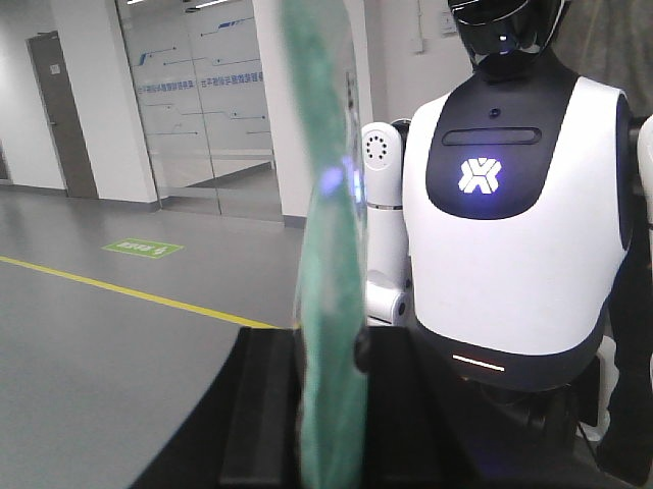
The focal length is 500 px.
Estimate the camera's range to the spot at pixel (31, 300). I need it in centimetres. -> 345.6 centimetres
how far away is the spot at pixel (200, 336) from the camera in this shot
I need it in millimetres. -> 2673 millimetres
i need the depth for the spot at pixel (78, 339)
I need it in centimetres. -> 279.6 centimetres
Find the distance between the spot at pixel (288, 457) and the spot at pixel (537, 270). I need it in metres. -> 0.639 metres
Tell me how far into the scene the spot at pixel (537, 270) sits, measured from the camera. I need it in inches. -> 25.6 inches
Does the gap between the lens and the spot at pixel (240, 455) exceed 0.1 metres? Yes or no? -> No
